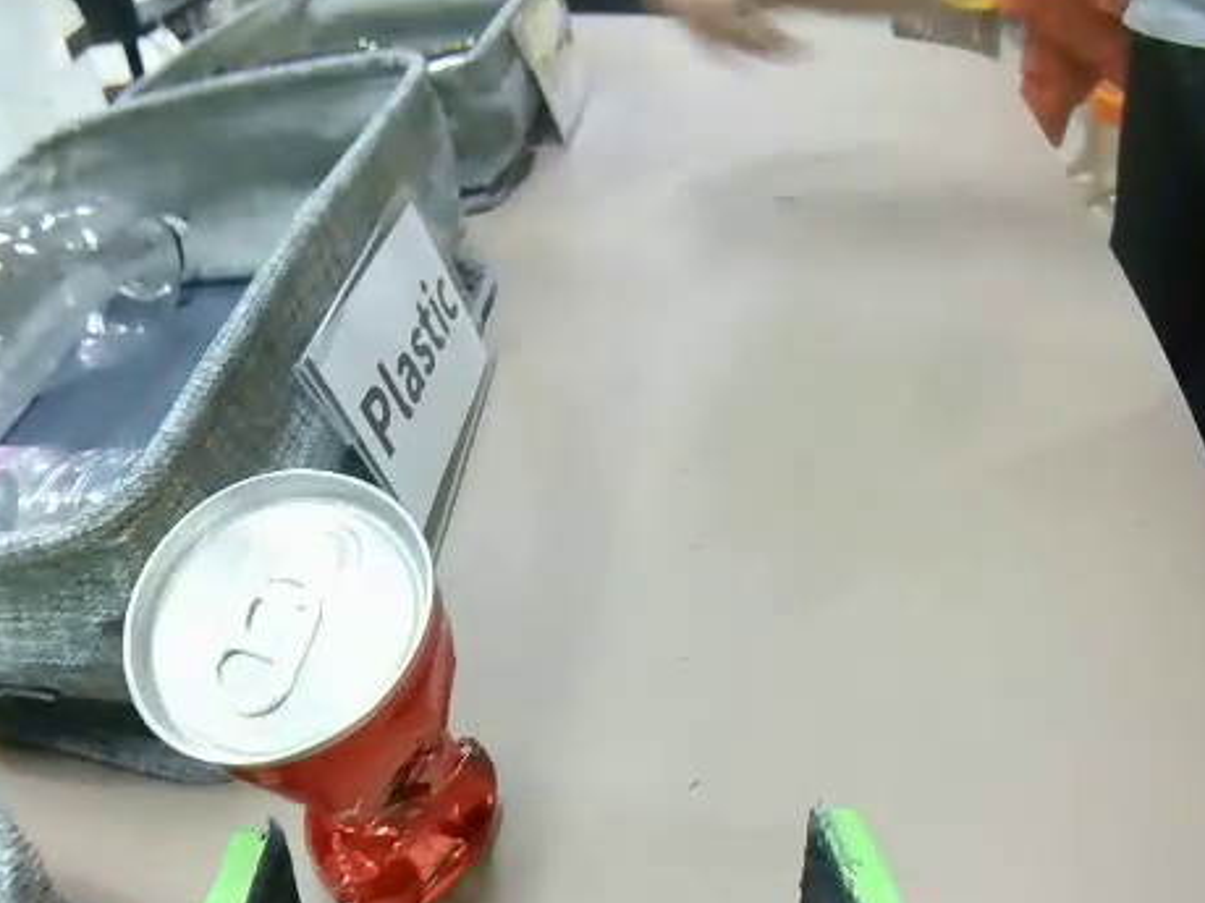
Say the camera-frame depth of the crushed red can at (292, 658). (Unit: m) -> Approx. 0.142 metres.
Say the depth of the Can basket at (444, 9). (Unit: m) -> Approx. 0.617 metres.
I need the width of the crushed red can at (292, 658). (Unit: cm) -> Approx. 4.2 centimetres.
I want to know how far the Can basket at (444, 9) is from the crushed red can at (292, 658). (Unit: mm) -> Approx. 654 millimetres.
